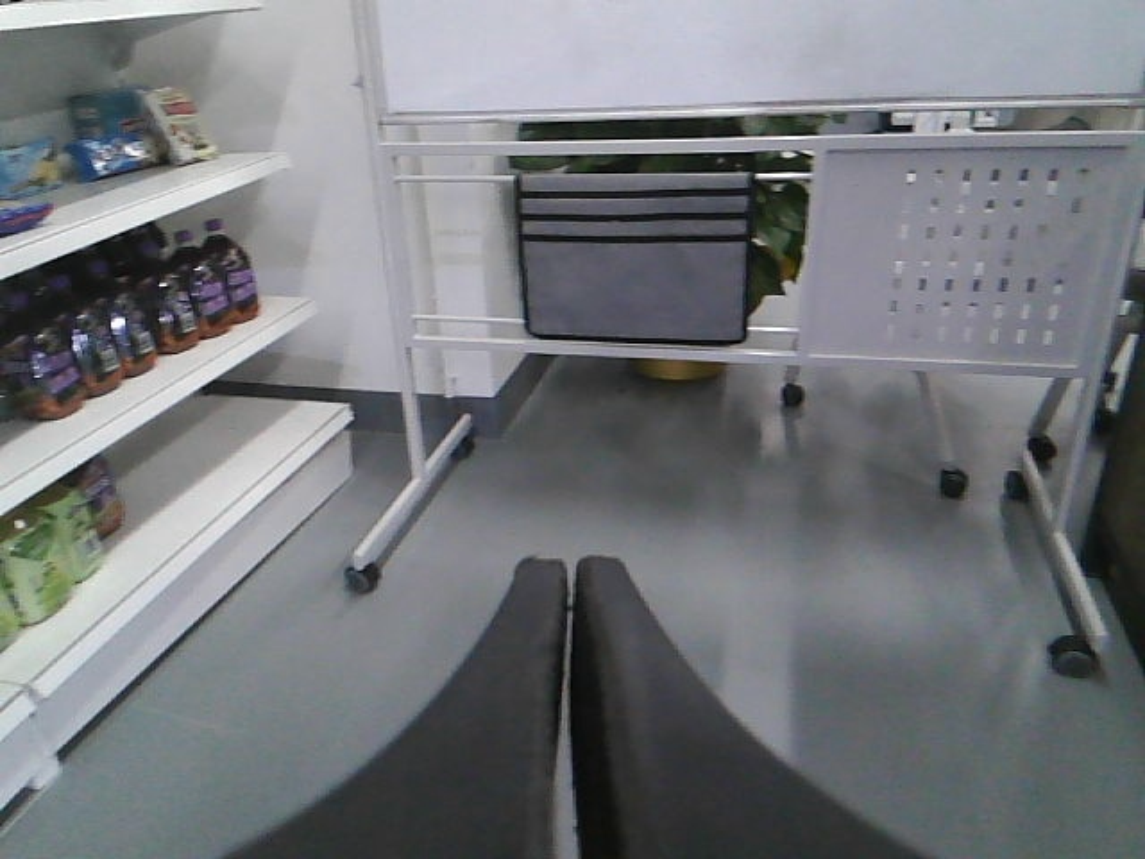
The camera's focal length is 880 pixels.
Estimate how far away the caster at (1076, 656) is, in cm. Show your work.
True span ≈ 6.1 cm
Endpoints: (1049, 656), (1095, 656)
Span in the image = 1095 − 1049 = 46 px
Distance from the camera = focal length × true span / span in the image = 880 × 6.1 / 46 = 116.7 cm
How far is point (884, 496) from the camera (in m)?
1.65
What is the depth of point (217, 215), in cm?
207.0
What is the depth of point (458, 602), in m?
1.59
